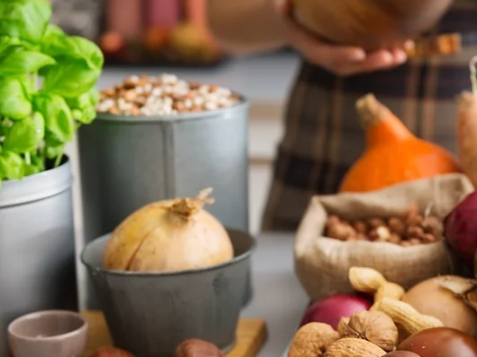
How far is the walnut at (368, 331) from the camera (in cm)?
57.5
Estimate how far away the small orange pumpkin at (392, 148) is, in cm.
86.1
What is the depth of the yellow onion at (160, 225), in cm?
67.0
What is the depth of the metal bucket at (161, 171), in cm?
79.2
